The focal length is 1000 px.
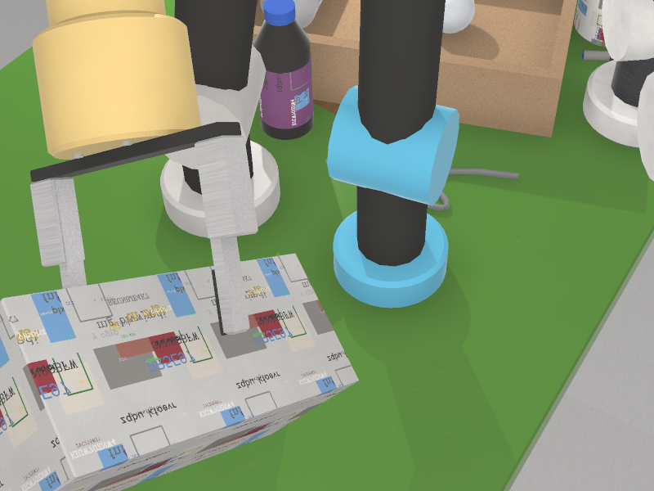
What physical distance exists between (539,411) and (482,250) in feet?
0.58

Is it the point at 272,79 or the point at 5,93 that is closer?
the point at 272,79

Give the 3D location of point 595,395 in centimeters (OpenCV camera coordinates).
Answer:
(49.2, 27.5, 182.9)

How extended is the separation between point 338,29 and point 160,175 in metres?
0.30

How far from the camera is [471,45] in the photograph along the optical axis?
1129 mm

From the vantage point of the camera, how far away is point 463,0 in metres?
1.11

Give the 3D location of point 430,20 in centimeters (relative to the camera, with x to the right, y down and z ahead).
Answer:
(7.2, -15.7, 69.5)

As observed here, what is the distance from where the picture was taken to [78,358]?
15.47 inches

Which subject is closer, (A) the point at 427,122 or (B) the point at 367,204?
(A) the point at 427,122

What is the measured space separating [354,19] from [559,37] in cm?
26.0

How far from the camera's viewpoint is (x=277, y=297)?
496 millimetres

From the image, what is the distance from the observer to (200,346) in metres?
0.44

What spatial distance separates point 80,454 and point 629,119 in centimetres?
76.0

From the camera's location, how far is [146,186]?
39.03 inches

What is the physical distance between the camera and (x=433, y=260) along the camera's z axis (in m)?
0.87

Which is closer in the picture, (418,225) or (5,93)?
(418,225)

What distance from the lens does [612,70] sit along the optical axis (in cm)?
104.1
